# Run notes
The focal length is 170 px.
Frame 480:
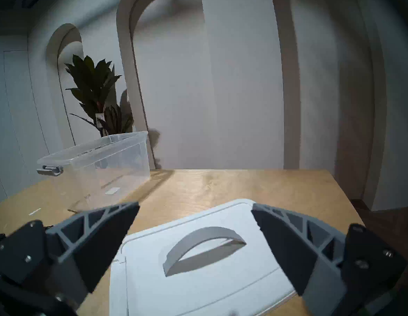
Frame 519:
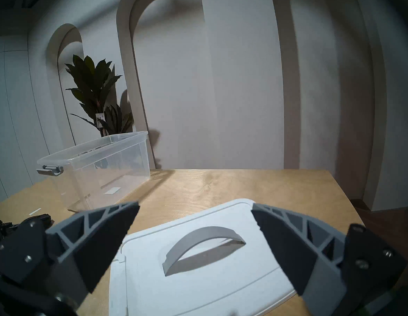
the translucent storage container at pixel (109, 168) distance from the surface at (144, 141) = 15.0 centimetres.
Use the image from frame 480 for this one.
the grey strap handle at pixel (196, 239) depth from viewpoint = 22.4 centimetres.
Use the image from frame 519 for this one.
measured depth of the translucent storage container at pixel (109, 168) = 40.6 centimetres.
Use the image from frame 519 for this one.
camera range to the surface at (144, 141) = 52.7 centimetres.
